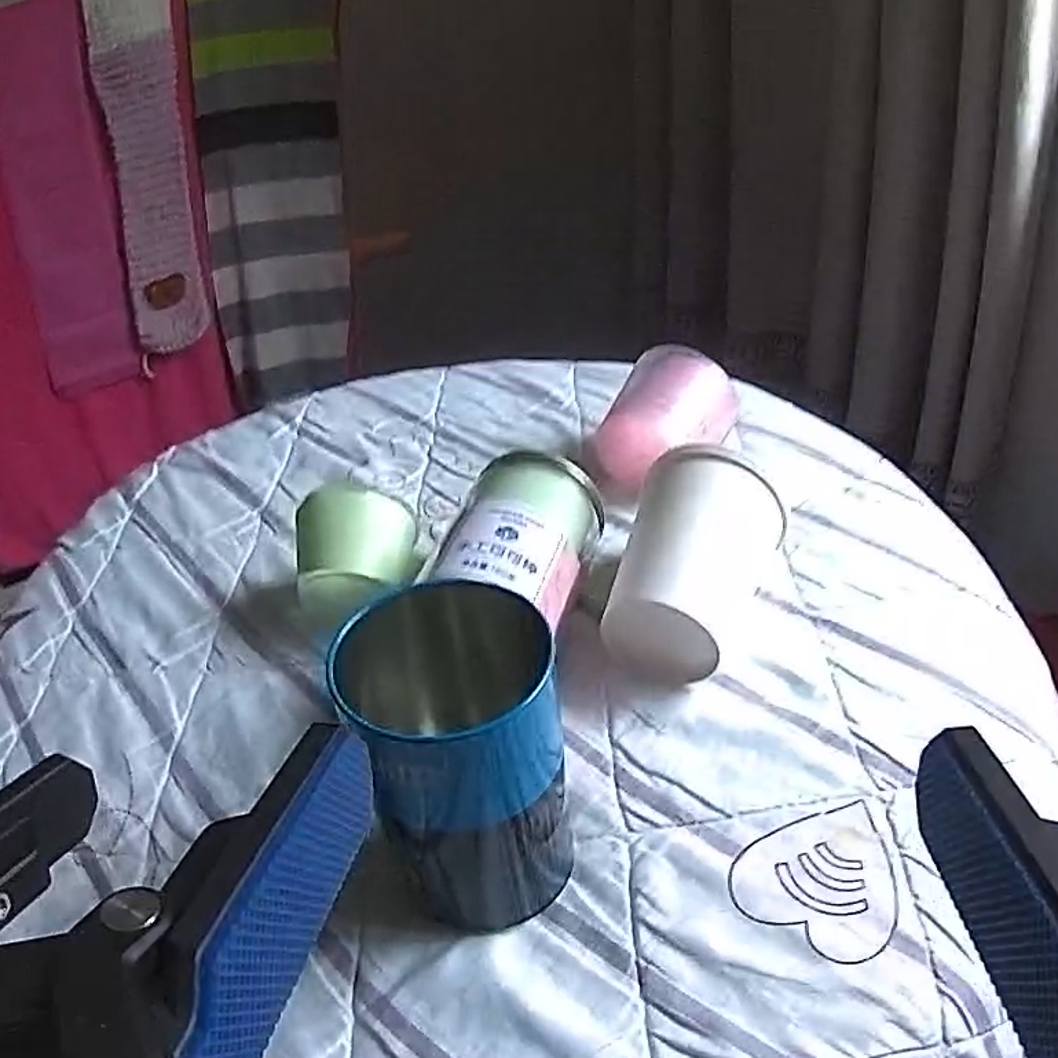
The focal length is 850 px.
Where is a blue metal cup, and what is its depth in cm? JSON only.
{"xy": [445, 672], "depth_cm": 26.4}
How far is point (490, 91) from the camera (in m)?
1.364
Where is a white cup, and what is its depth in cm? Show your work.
Location: (711, 516)
Endpoints: (659, 679), (732, 452)
Span in the image = sqrt((732 - 659)^2 + (679 - 452)^2) = 238 px
True span ≈ 10.6 cm
Depth = focal length * true span / span in the image = 850 * 10.6 / 238 = 37.9 cm
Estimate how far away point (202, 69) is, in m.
0.899
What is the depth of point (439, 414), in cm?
55.9
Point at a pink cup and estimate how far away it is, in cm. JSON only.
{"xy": [673, 399], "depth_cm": 46.2}
